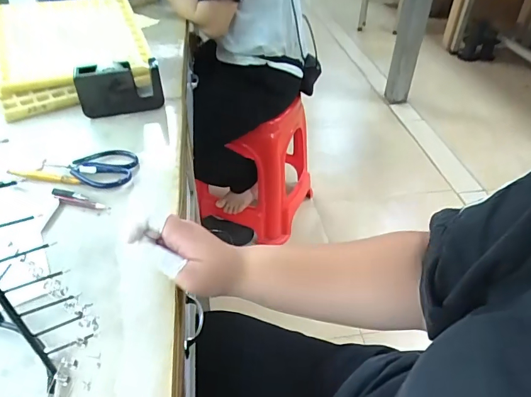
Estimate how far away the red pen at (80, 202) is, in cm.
50.4
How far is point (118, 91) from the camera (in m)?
0.646
